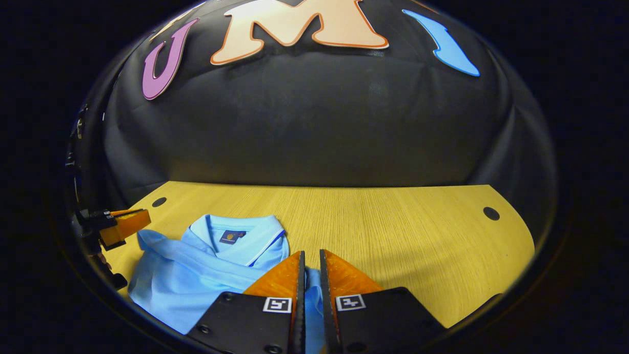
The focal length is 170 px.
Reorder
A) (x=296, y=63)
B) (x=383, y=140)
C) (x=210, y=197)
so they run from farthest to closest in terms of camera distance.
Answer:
(x=210, y=197), (x=383, y=140), (x=296, y=63)

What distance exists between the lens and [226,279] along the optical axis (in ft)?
0.463

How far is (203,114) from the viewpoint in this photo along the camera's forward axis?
0.912 feet

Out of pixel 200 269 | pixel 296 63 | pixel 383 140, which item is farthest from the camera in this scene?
pixel 383 140

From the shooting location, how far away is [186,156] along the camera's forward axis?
1.093 ft

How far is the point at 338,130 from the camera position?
29.5 centimetres

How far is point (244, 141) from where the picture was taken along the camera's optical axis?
0.315m

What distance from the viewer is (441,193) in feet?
1.054

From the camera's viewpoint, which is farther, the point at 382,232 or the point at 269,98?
the point at 269,98

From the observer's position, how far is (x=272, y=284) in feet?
0.259

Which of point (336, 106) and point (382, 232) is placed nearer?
point (382, 232)

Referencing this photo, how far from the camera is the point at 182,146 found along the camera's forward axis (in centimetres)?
31.8

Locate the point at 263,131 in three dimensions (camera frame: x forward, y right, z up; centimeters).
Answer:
(30.2, -10.0, 10.2)

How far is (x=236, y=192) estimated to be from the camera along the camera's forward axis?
0.369 m

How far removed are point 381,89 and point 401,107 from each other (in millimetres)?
57

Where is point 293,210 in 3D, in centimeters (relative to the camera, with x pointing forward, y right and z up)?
(30.2, -3.8, -7.2)

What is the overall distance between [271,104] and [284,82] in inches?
2.06

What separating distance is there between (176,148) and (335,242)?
1.492 ft

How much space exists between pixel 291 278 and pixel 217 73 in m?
0.398

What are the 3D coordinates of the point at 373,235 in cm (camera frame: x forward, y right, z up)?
(23.2, 9.3, -10.4)

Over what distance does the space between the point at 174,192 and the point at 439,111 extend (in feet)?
2.404

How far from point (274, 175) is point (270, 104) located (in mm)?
170

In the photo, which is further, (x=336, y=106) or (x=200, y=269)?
(x=336, y=106)
